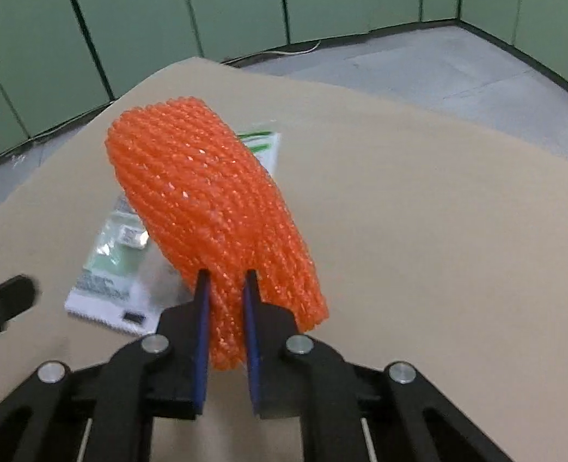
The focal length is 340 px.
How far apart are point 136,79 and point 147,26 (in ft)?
0.80

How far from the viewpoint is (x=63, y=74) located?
1.02 meters

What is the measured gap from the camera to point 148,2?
38.94 inches

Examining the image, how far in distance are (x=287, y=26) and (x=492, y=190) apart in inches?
56.79

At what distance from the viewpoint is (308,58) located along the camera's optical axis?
4.728 feet

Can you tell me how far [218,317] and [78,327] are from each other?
12.7cm

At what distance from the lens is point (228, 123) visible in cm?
29.6

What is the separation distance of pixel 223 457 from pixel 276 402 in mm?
105

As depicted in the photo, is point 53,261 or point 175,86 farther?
point 175,86

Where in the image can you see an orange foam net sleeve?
(209, 202)

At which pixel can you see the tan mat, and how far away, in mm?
(443, 224), 213 mm

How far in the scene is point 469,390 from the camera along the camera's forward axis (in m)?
0.15

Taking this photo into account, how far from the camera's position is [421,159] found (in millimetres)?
251

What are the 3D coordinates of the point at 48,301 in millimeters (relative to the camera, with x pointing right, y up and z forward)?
(-161, -54, 187)

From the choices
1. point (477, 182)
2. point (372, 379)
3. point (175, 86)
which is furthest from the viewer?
point (175, 86)

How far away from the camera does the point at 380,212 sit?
0.22 m

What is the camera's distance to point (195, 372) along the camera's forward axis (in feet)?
0.24

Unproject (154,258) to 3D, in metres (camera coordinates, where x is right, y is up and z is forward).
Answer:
(-0.082, -0.019, 0.201)

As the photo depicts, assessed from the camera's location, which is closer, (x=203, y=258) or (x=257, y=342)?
(x=257, y=342)
